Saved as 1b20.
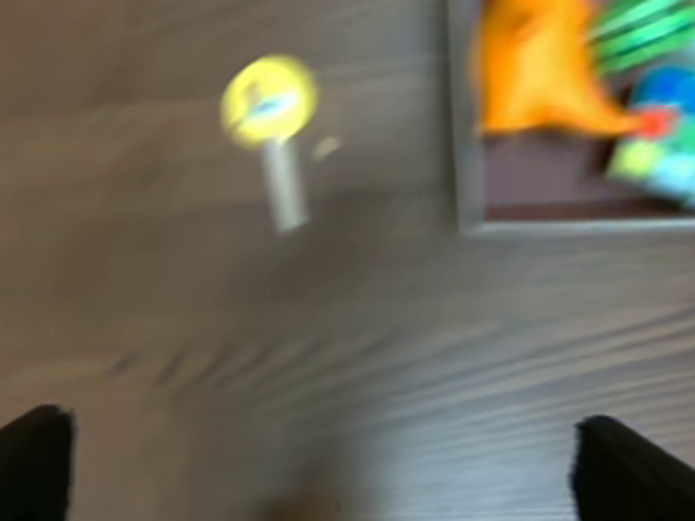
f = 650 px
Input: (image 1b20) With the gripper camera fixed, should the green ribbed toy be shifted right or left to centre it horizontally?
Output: left
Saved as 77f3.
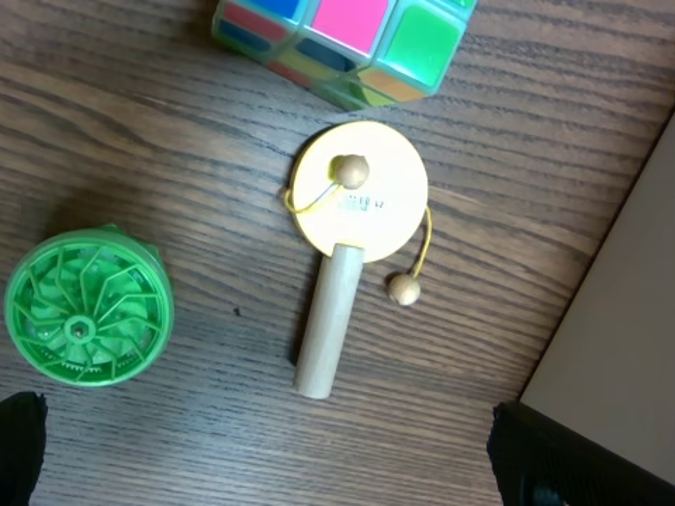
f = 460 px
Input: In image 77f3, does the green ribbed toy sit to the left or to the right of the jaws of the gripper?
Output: left
